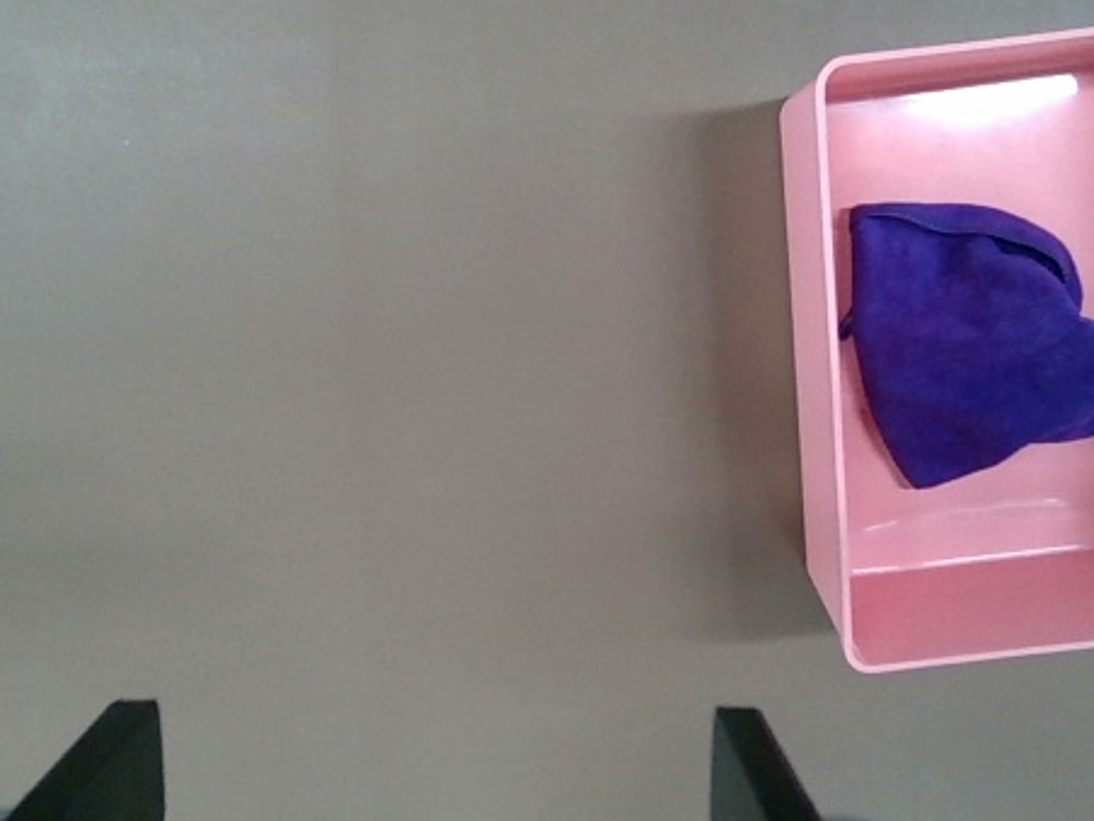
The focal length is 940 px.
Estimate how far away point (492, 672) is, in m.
0.614
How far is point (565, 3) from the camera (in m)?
0.529
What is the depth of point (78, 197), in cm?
55.2
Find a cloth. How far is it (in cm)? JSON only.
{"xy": [983, 359], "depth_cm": 52.1}
